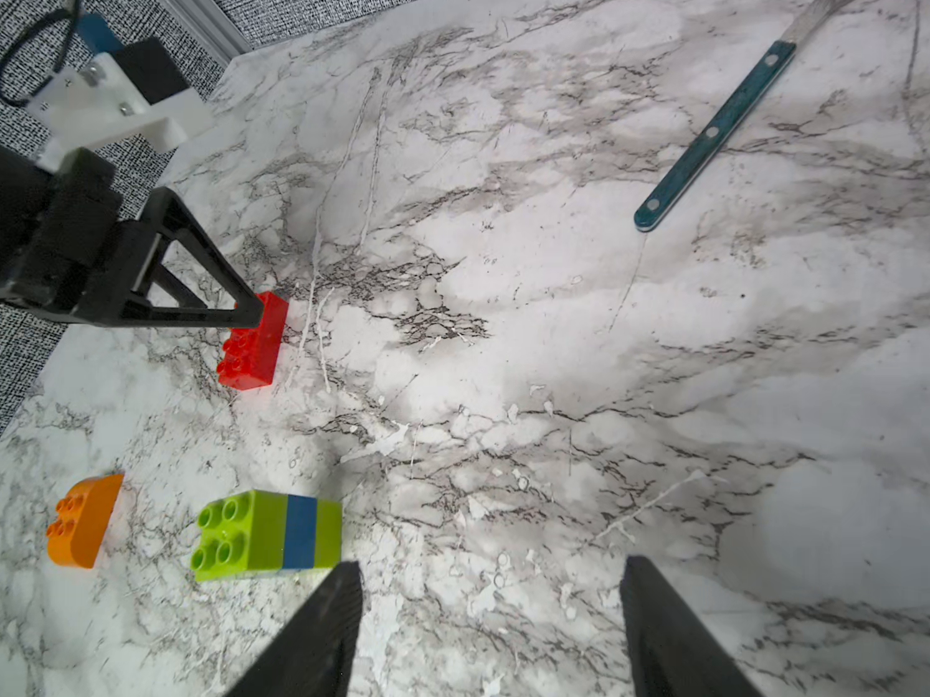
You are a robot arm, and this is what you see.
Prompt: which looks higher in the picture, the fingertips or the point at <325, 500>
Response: the point at <325, 500>

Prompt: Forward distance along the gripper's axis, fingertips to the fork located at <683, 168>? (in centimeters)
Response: 17.3 centimeters

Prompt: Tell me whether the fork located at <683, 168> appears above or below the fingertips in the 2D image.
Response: above

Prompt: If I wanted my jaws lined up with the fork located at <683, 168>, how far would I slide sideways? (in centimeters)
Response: right by 10.0 centimeters

